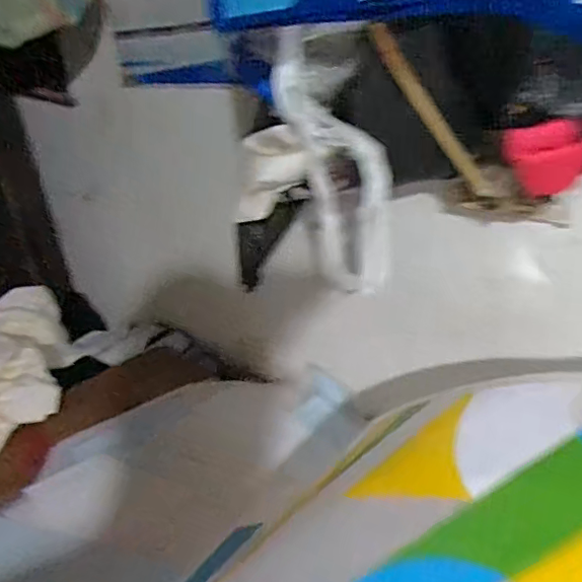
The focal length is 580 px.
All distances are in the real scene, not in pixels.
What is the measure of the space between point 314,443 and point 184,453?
0.231m

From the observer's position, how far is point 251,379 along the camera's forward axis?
1051mm

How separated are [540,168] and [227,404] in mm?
697

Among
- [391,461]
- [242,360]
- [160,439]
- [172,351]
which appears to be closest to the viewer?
[391,461]

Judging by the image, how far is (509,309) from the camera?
701mm

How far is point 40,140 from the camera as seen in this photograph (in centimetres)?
120.4

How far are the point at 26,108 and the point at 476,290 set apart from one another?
37.22 inches

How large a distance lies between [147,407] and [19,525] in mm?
247

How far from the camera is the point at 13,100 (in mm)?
1122

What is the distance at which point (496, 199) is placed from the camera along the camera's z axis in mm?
560

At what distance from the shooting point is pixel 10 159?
110.8 cm

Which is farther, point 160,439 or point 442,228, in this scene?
point 160,439

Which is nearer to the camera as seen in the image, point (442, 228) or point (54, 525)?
point (442, 228)

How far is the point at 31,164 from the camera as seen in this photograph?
46.75 inches

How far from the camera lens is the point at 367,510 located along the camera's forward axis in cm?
58.8

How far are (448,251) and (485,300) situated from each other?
7.5cm

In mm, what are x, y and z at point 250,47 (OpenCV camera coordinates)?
(-37, -225, 536)

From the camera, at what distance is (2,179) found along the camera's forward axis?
1.065 meters

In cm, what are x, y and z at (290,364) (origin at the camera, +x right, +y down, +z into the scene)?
(-0.1, 12.9, 102.1)

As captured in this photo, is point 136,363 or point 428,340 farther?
point 136,363

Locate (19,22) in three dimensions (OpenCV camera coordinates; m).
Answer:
(-0.388, -0.383, 0.829)

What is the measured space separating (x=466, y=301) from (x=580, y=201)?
7.96 inches

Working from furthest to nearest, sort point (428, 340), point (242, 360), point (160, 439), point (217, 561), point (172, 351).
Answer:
1. point (172, 351)
2. point (242, 360)
3. point (160, 439)
4. point (428, 340)
5. point (217, 561)
